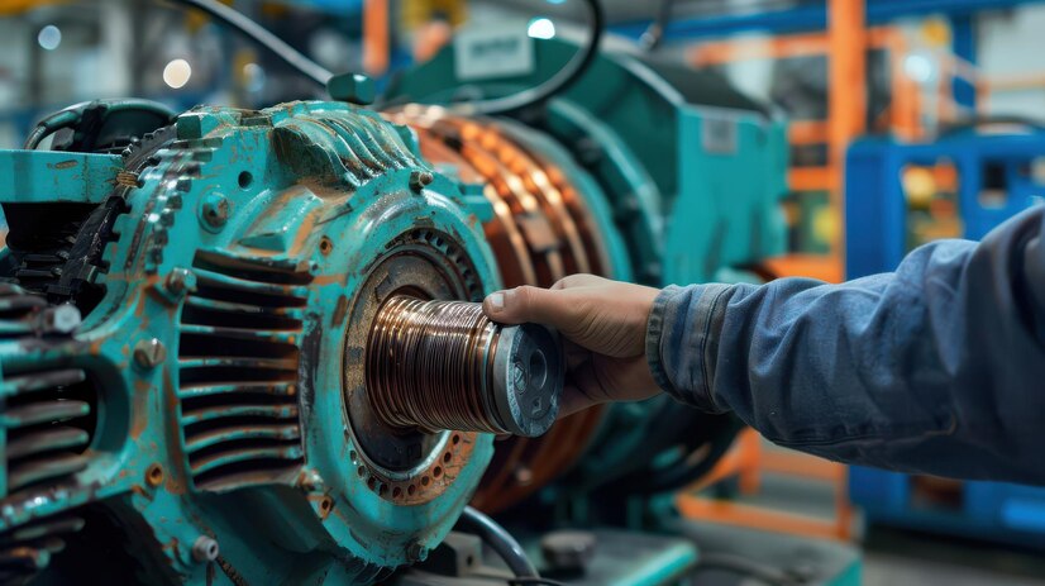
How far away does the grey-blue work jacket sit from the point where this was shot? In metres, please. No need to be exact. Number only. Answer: 1.1
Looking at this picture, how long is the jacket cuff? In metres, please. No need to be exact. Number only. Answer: 0.1
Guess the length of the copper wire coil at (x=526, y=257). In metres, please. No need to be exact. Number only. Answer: 0.4
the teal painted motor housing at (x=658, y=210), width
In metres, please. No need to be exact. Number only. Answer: 0.5
